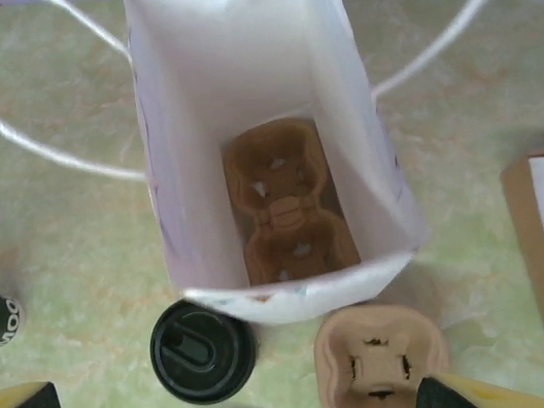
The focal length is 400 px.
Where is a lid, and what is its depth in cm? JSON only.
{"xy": [204, 350], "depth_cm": 31.9}
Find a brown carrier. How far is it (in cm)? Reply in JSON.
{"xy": [290, 203], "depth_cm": 41.6}
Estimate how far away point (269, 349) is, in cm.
42.8
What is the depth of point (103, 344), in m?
0.478
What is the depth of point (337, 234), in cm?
40.1
